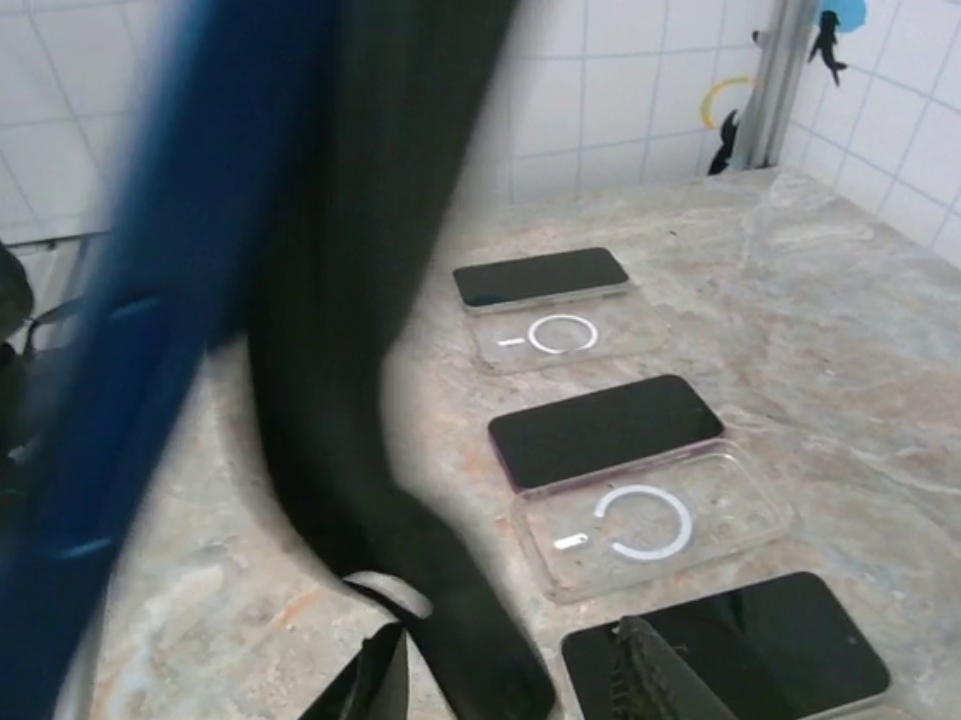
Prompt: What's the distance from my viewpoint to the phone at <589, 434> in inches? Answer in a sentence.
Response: The camera depth at the phone at <589, 434> is 17 inches.

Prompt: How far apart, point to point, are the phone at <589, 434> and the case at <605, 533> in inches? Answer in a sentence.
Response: The straight-line distance between the phone at <589, 434> and the case at <605, 533> is 3 inches.

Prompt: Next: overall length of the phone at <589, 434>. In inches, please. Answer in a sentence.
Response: Based on the photo, the length of the phone at <589, 434> is estimated at 6 inches.

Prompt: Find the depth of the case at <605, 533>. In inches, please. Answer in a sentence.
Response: From the viewpoint of this photo, the case at <605, 533> is 15 inches away.

